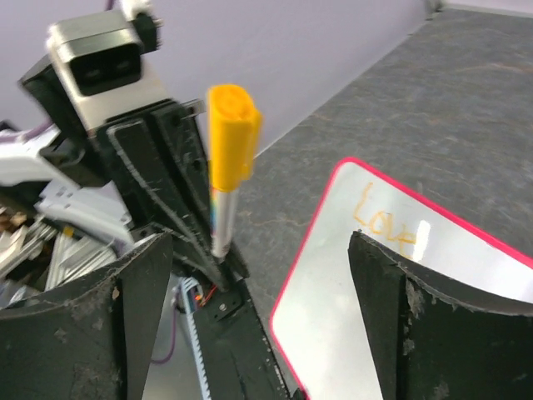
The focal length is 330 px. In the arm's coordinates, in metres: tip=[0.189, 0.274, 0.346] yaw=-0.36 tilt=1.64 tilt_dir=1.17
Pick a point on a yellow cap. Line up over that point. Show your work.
Yellow cap: pixel (234, 118)
Spot straight below the gripper: (260, 240)
Offset right in the image ≈ 0.030 m (as if seen from straight overhead; perspective puts the point's pixel left of the landing spot)
Offset up in the image ≈ -0.014 m (as if seen from straight overhead; perspective puts the point's pixel above the landing spot)
Image right, in the arm's axes = (cos(yaw), sin(yaw)) = (cos(-0.36), sin(-0.36)) = (0.936, -0.352)
Image up, in the arm's axes = (-sin(yaw), cos(yaw)) = (0.352, 0.936)
Move = offset right * image right + offset up * image up = 0.030 * (0.936, -0.352) + (-0.014) * (0.352, 0.936) = (0.023, -0.024) m
Target = tip + move = (0.189, 0.274) + (0.023, -0.024) = (0.212, 0.250) m
Distance to move = sqrt(0.023^2 + (-0.024)^2) = 0.033 m
Lined up before moving (within 0.02 m)? 0.033 >= 0.02, so no
